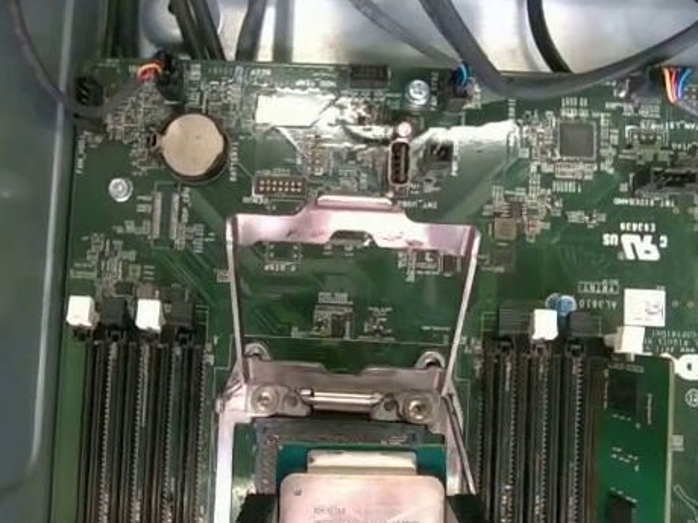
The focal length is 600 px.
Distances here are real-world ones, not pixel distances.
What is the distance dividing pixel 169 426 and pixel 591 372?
131 mm

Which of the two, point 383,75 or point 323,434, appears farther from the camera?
point 383,75

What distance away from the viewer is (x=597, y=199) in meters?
0.195

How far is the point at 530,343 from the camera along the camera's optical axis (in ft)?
0.598

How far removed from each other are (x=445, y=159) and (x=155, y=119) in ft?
0.309

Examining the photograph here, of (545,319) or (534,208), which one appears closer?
(545,319)

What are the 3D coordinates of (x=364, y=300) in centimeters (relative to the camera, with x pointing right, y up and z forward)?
(0.5, -1.3, 19.1)

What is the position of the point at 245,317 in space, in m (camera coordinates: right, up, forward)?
(-0.033, -0.018, 0.189)

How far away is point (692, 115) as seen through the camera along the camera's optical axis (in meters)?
0.199

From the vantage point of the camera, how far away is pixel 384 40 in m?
0.213

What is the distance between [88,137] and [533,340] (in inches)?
6.05

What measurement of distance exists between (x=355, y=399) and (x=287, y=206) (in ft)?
0.210

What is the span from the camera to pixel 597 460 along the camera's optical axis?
180 millimetres

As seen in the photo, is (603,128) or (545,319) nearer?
(545,319)

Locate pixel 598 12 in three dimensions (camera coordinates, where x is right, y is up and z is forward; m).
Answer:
(0.087, 0.087, 0.216)

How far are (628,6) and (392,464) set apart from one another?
177 mm

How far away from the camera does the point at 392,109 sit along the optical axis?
0.197 meters

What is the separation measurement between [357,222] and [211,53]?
0.080m

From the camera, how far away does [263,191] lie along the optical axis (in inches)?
7.61

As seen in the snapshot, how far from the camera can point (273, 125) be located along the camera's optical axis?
0.642ft

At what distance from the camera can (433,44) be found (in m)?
0.213
